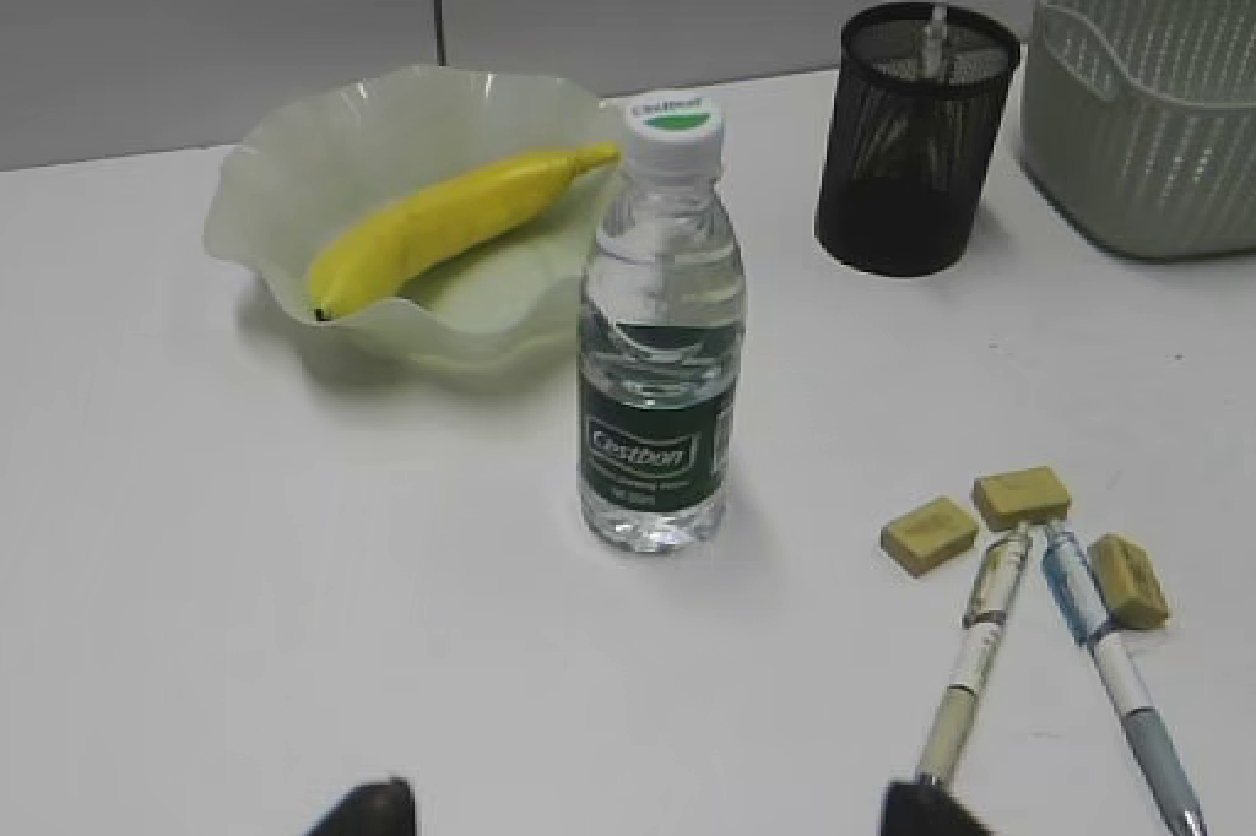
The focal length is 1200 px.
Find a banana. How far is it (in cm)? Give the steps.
Position in the image: (464, 209)
Edges: (441, 182), (473, 245)
Apparent size = √((473 − 441)² + (245 − 182)²) = 71 px
Physical size ≈ 3.2 cm
Depth = focal length × physical size ÷ apparent size = 1200 × 3.2 ÷ 71 = 54.1 cm
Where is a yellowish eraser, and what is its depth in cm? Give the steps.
Position in the image: (940, 528)
Edges: (891, 556), (970, 515)
Apparent size = √((970 − 891)² + (556 − 515)²) = 89 px
Physical size ≈ 3.6 cm
Depth = focal length × physical size ÷ apparent size = 1200 × 3.6 ÷ 89 = 48.5 cm
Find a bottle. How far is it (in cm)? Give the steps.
Position in the image: (661, 317)
Edges: (582, 315), (741, 328)
Apparent size = √((741 − 582)² + (328 − 315)²) = 160 px
Physical size ≈ 5.4 cm
Depth = focal length × physical size ÷ apparent size = 1200 × 5.4 ÷ 160 = 40.5 cm
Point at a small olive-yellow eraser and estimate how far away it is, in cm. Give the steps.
Position in the image: (1021, 496)
Edges: (976, 507), (1065, 489)
Apparent size = √((1065 − 976)² + (507 − 489)²) = 91 px
Physical size ≈ 3.6 cm
Depth = focal length × physical size ÷ apparent size = 1200 × 3.6 ÷ 91 = 47.5 cm
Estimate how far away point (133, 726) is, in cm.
41.3
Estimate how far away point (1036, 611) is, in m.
0.454
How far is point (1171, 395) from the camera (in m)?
0.538
